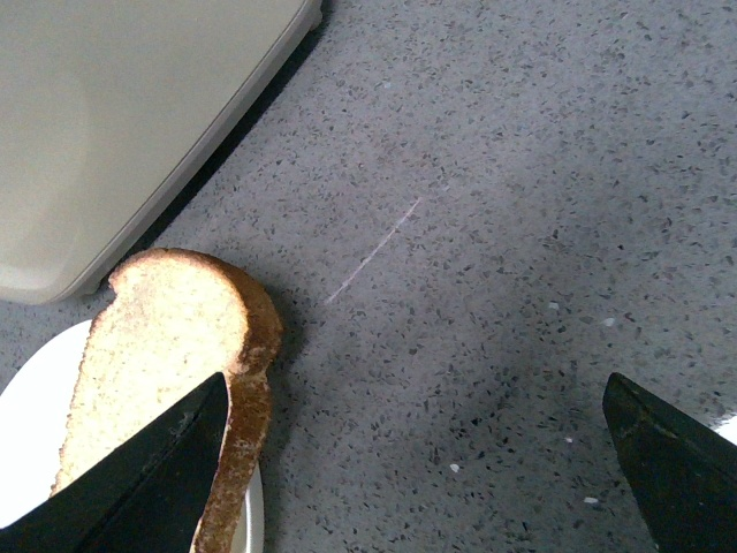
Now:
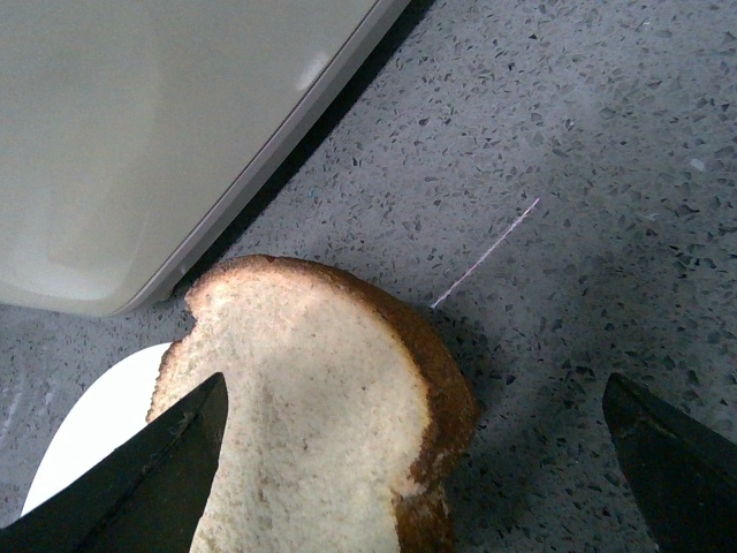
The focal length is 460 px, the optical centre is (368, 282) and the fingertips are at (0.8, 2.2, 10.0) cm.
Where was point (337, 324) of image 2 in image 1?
[204, 285]
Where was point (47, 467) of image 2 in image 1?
out of view
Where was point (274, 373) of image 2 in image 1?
[168, 321]
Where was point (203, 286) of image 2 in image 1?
[121, 270]
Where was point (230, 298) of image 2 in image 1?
[140, 277]
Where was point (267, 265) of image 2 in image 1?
[164, 254]
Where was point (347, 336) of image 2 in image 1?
[209, 291]
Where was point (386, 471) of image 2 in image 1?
[227, 363]
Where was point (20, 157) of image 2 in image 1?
out of view
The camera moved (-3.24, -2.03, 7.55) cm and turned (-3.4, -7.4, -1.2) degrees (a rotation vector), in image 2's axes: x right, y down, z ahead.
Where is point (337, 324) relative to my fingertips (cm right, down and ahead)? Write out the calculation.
In image 1: (204, 285)
Lens distortion: small
Corrected for the turn = (204, 285) rotated by (3.4, 7.4, 1.2) degrees = (268, 255)
Disparity in x = 268 - 337 = -69 px
Pixels from centre = 268 - 368 = -100 px
Depth = (focal length * move right - pixels from centre * move ahead) / disparity = (460 * (-3.24) - (-100) * 7.55) / (-69) = (-1490.4 - (-755)) / (-69) = -735.4 / (-69) = 10.7 cm
Right of the camera = (x - centre x) * depth / focal length = (337 - 368) * 10.7 / 460 = -0.7 cm
Down from the camera = (y - centre y) * depth / focal length = (324 - 282) * 10.7 / 460 = 1.0 cm
Offset = (right, down, depth) - fingertips = (-0.7, 1.0, 10.7) - (0.8, 2.2, 10.0) = (-1.5, -1.2, 0.7) cm
Would the fingertips close on that exact spot? maybe
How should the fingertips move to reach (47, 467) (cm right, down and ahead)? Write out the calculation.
In image 1: out of view, so can't triangulate
Depth by eye ~ 20.2 cm
Right of the camera ~ -14.3 cm
Down from the camera ~ 8.2 cm
Offset = (right, down, depth) - fingertips = (-14.3, 8.2, 20.2) - (0.8, 2.2, 10.0) = (-15.1, 6.0, 10.2) cm
Would the fingertips close on that exact spot? no
